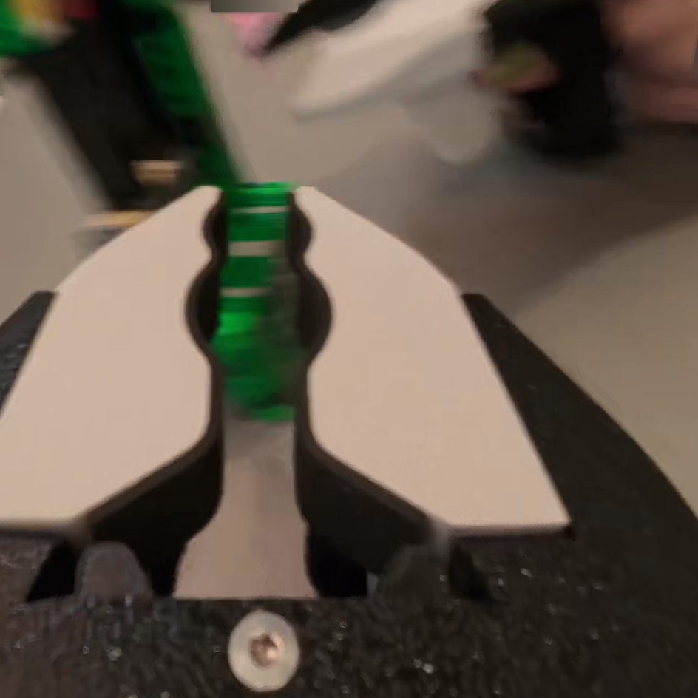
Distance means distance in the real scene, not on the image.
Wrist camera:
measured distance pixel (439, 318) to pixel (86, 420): 5 centimetres
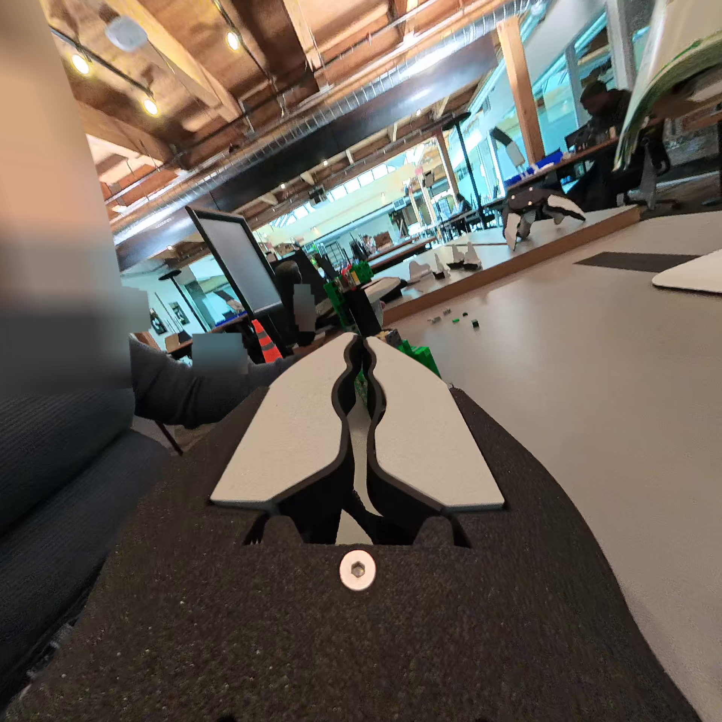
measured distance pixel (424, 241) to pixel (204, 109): 380 centimetres
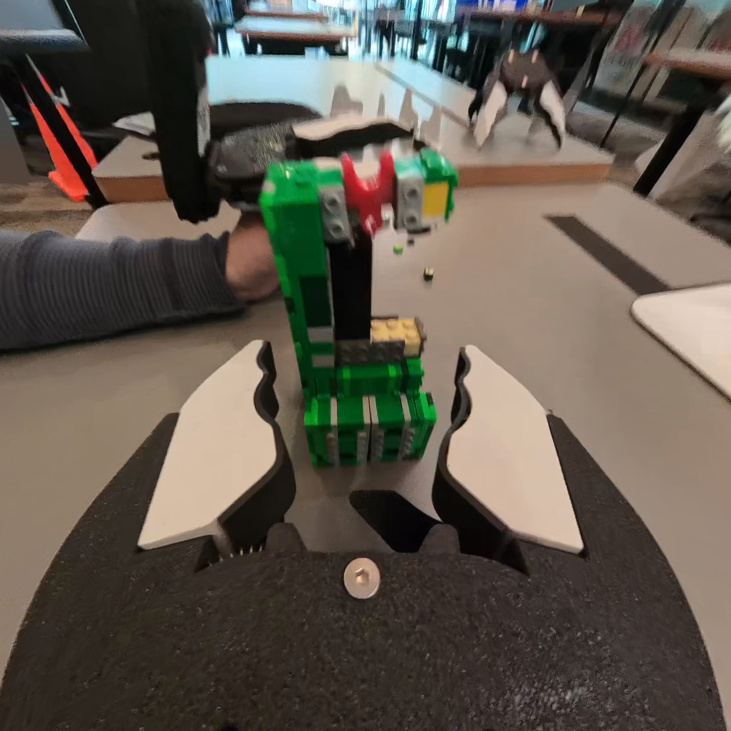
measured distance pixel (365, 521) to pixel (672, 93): 222 centimetres
